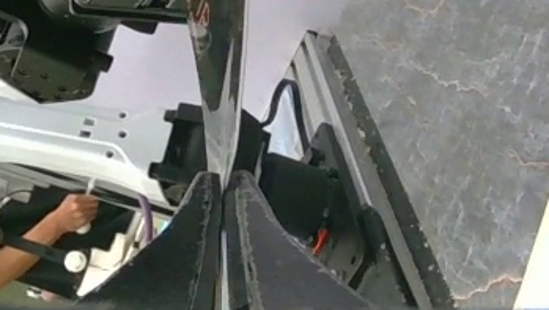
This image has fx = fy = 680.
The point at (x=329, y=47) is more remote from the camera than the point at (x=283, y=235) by 0.642 metres.
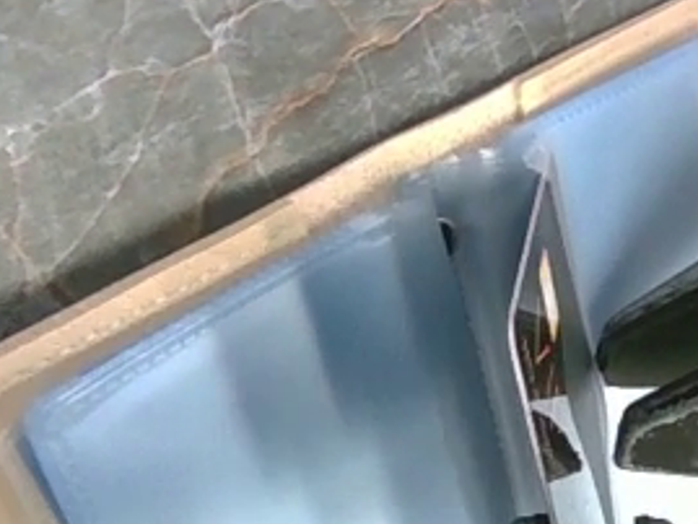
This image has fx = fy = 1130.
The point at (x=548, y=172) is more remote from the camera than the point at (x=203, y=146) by 0.028 metres.
